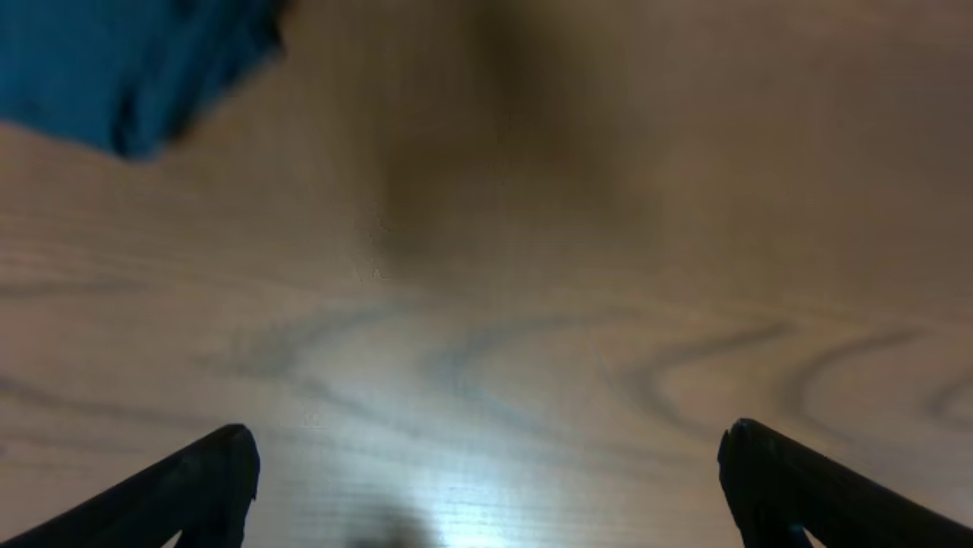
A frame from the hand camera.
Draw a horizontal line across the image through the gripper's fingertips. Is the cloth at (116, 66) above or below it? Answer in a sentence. In the image, the cloth at (116, 66) is above the gripper's fingertips.
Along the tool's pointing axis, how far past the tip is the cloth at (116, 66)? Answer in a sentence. In the gripper's forward direction, the gap from the tips to the cloth at (116, 66) measures 166 mm.
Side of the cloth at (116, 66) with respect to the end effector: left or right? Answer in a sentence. The lateral correction needed for the cloth at (116, 66) is to the left.
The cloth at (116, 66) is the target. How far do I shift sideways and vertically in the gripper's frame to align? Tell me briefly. You'd move 167 mm to the left and 60 mm up.
